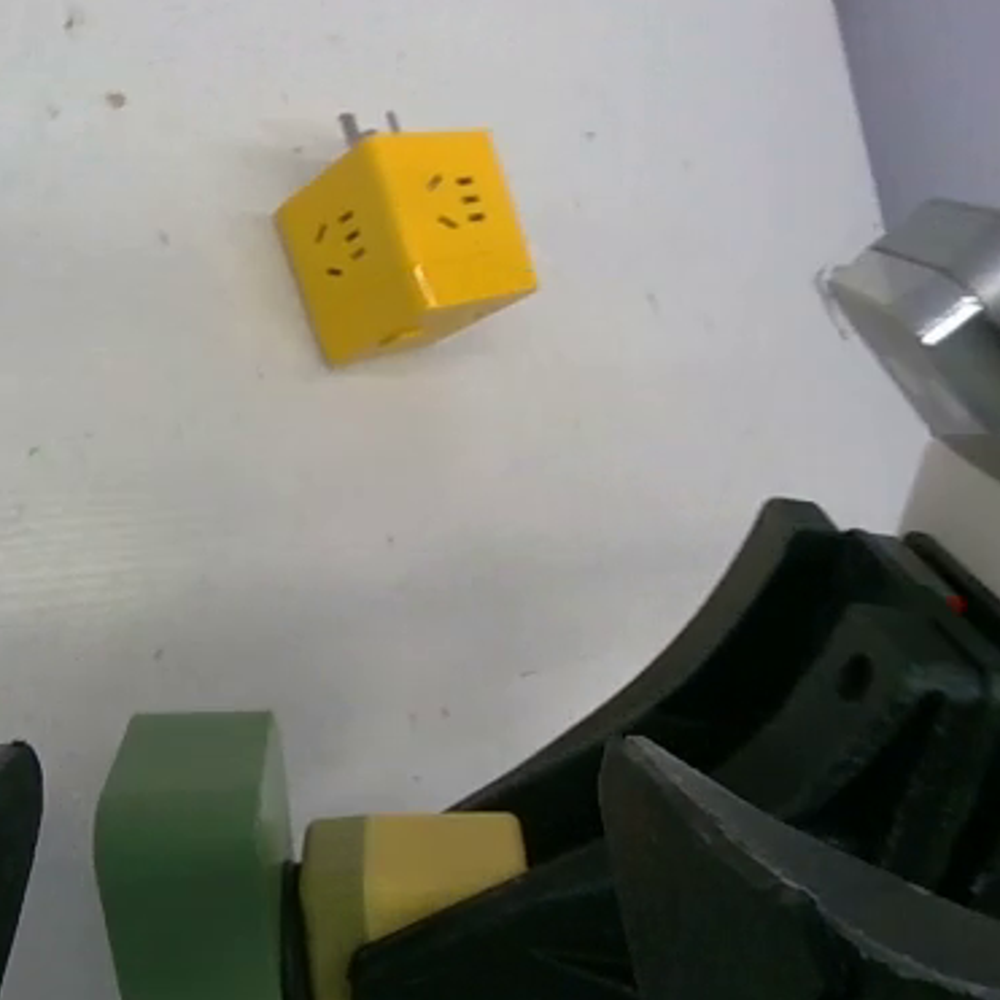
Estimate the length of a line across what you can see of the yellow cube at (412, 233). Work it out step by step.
Physical size ≈ 7.8 cm
Edges: (295, 272), (510, 201)
Size in pixels = √((510 - 295)² + (272 - 201)²) = 226 px
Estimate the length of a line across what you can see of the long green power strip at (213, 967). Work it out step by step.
Physical size ≈ 2.9 cm
Edges: (118, 973), (282, 964)
Size in pixels = √((282 - 118)² + (973 - 964)²) = 164 px
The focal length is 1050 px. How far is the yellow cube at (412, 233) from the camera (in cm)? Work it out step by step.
Depth = focal length · physical size / size in pixels = 1050 · 7.8 / 226 = 36.2 cm
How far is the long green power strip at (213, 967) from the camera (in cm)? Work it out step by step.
Depth = focal length · physical size / size in pixels = 1050 · 2.9 / 164 = 18.6 cm
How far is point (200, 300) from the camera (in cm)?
35.0
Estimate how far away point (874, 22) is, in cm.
71.2
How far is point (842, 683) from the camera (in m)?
0.16
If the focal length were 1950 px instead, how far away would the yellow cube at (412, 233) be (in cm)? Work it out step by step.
Depth = focal length · physical size / size in pixels = 1950 · 7.8 / 226 = 67.3 cm
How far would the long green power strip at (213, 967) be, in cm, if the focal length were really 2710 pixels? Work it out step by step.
Depth = focal length · physical size / size in pixels = 2710 · 2.9 / 164 = 47.9 cm
